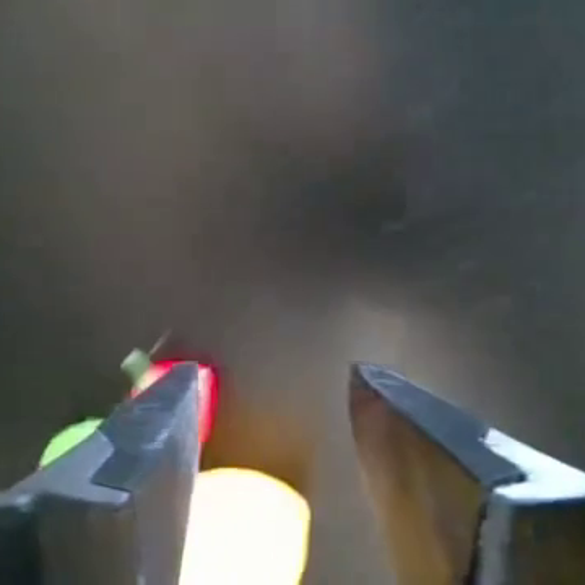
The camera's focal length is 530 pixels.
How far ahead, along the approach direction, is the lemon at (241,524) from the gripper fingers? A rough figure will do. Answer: 0.03 m from the fingertips.
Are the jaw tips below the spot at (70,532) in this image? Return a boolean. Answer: False.
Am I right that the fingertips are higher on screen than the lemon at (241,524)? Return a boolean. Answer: True.
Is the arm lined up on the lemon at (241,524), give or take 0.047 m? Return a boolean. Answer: False
